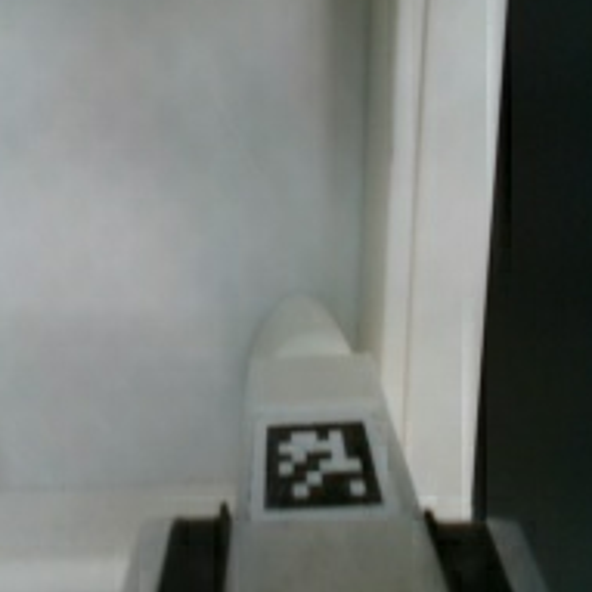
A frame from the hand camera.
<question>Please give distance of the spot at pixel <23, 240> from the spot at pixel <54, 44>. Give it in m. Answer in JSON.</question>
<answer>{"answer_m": 0.033}</answer>
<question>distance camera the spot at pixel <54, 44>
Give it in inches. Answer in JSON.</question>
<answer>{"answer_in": 5.4}</answer>
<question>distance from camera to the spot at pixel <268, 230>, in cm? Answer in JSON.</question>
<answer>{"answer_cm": 15.0}</answer>
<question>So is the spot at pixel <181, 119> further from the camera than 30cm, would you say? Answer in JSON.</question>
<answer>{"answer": false}</answer>
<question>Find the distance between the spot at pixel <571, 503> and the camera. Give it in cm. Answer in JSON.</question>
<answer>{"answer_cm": 17.7}</answer>
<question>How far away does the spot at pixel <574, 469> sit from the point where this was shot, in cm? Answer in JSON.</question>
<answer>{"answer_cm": 17.5}</answer>
